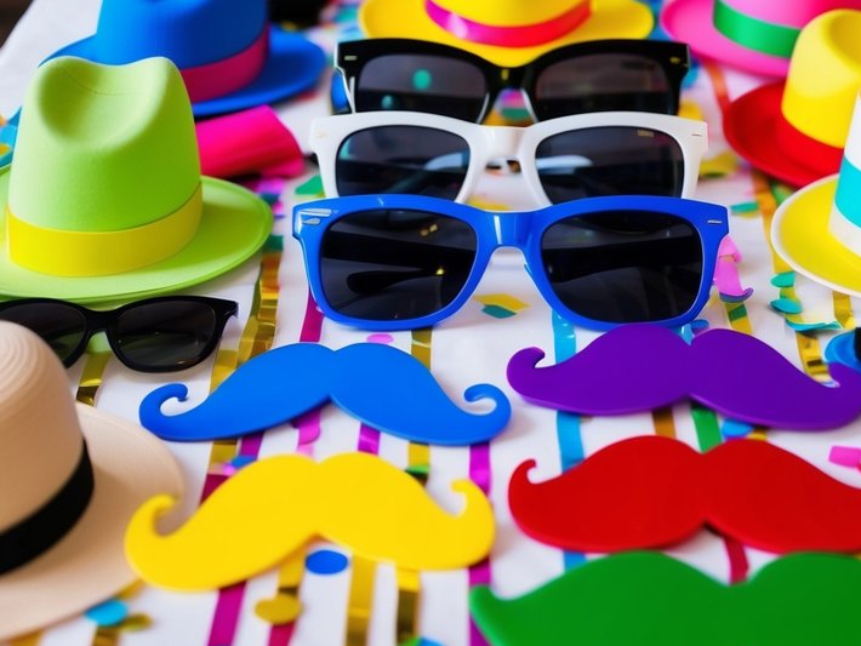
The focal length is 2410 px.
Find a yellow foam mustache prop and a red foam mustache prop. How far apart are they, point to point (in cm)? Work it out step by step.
Yellow foam mustache prop: at (306, 516), depth ~ 76.0 cm
Red foam mustache prop: at (700, 497), depth ~ 76.7 cm
Gap in the image plane ~ 12.5 cm
Depth gap = 76.7 - 76.0 = 0.7 cm
Total distance = sqrt(gap in the image plane**2 + depth gap**2) = sqrt(12.5**2 + 0.7**2) = 12.5 cm
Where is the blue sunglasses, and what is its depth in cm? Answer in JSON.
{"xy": [553, 245], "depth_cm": 89.1}
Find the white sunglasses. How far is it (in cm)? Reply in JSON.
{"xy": [532, 148], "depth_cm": 94.9}
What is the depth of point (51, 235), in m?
0.886
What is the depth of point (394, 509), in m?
0.765
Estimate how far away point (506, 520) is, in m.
0.765
